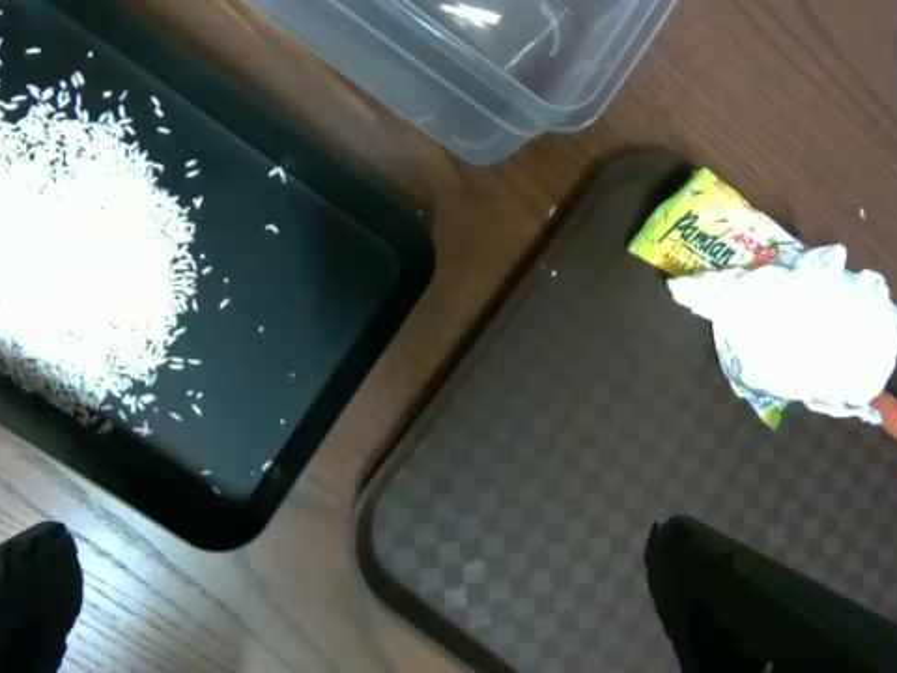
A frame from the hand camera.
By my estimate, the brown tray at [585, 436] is 34.0 cm from the camera.
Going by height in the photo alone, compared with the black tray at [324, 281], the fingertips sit lower.
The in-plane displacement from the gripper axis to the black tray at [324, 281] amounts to 1.9 cm to the left and 4.4 cm down.
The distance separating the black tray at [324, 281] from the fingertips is 23.9 cm.
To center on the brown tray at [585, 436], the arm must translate right.
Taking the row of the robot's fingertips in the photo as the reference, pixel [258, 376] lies above it.
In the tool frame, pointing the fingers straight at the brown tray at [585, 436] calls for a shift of 12.7 cm to the right and 12.7 cm down.
